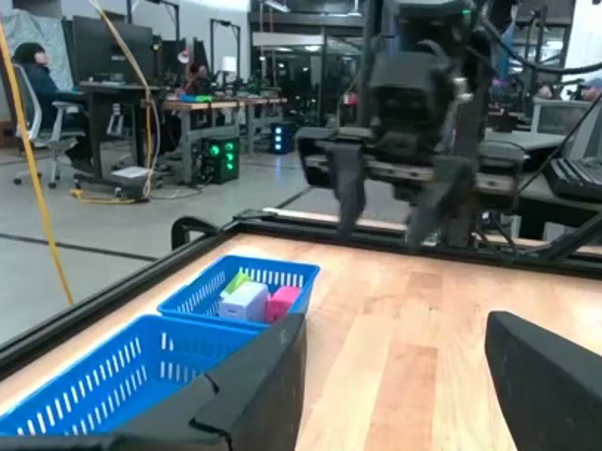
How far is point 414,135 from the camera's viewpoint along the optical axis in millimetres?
365

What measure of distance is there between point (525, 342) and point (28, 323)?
214.5 centimetres

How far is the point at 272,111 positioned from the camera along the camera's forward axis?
5194mm

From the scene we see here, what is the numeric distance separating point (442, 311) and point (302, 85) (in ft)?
15.65

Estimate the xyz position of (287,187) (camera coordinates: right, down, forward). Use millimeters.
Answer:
(-97, -314, 4007)

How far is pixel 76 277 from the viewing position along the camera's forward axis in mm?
2297

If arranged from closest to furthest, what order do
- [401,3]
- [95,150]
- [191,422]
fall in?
[191,422] < [401,3] < [95,150]

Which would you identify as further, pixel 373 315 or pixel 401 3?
pixel 373 315

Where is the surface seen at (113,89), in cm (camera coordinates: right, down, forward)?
(-129.1, -94.2, 350.3)

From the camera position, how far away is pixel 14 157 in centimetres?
482.1

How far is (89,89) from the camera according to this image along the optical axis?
344.7 centimetres

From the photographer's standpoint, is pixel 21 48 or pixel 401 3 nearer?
pixel 401 3

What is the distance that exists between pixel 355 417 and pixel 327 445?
41 mm

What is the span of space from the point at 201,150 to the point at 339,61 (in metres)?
1.87

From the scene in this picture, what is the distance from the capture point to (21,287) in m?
2.21

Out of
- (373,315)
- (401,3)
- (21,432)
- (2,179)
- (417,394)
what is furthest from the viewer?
(2,179)

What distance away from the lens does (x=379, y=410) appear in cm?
39.4

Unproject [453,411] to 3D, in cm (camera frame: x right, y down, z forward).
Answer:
(13.0, 15.9, 39.2)

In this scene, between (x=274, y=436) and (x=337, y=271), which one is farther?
(x=337, y=271)

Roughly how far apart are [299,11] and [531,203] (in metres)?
4.57

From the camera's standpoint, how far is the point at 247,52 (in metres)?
5.12

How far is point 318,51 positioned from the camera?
4.97 meters
